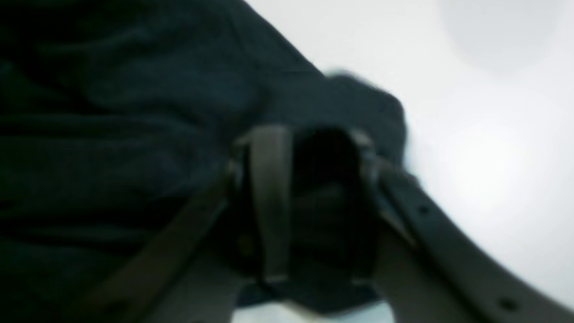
At what distance from the camera does point column 560, row 67 appear?
(1) 0.211 m
(2) 0.133 m
-> 1
From where the camera sits, does point column 426, row 278 lie nearer than point column 537, row 208?
(1) No
(2) Yes
-> 2
Distance from point column 426, row 278 to point column 439, row 14?
(1) 0.029 m
(2) 0.056 m
(3) 0.206 m
(4) 0.107 m
-> 3
